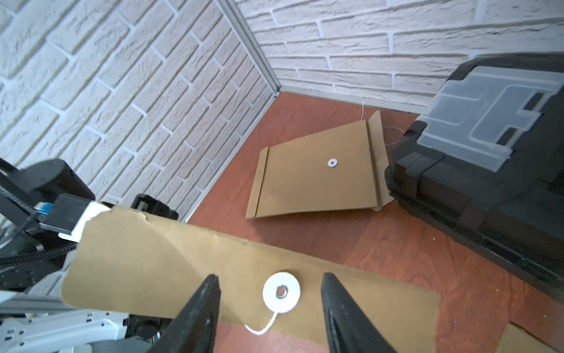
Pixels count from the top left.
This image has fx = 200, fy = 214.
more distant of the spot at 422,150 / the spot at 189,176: The spot at 189,176.
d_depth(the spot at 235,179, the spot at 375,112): 7.2in.
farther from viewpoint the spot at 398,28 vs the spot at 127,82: The spot at 127,82.
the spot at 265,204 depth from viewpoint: 21.6in.
